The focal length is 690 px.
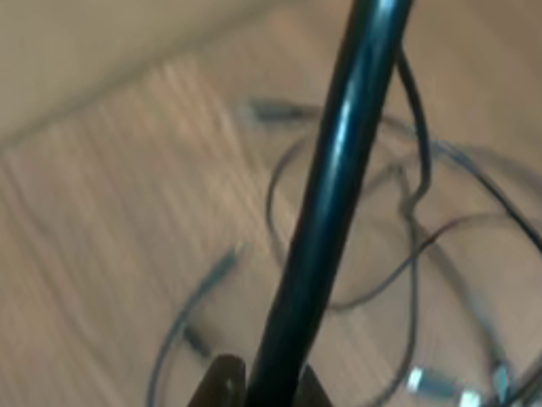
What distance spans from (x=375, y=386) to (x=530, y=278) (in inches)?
5.19

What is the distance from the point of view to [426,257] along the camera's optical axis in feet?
1.61

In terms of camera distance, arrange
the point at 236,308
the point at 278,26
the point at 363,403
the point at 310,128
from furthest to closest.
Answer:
the point at 278,26, the point at 310,128, the point at 236,308, the point at 363,403

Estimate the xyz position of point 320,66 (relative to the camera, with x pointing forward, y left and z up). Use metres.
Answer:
(0.559, -0.041, 0.113)

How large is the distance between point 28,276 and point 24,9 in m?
0.19

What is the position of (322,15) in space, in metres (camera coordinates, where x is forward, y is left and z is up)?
(0.579, -0.044, 0.161)

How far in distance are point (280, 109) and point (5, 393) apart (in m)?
0.29

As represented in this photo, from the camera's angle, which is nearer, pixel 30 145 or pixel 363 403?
pixel 363 403

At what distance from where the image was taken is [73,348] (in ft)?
1.59

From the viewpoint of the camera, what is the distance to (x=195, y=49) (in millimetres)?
574

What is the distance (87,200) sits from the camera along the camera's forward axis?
527 millimetres

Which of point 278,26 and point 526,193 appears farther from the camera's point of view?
point 278,26

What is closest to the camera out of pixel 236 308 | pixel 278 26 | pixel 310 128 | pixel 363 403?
pixel 363 403

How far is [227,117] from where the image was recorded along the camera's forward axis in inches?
21.55

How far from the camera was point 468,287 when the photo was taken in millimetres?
482

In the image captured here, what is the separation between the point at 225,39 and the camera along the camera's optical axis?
0.58 metres

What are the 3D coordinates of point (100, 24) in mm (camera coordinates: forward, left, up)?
(505, 127, 134)

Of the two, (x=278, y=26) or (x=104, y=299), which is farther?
(x=278, y=26)

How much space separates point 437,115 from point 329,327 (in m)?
0.19

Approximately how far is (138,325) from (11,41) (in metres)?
0.22

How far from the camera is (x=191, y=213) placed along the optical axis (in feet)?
1.70

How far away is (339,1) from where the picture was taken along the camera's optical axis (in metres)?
0.58

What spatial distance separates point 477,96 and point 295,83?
0.14m
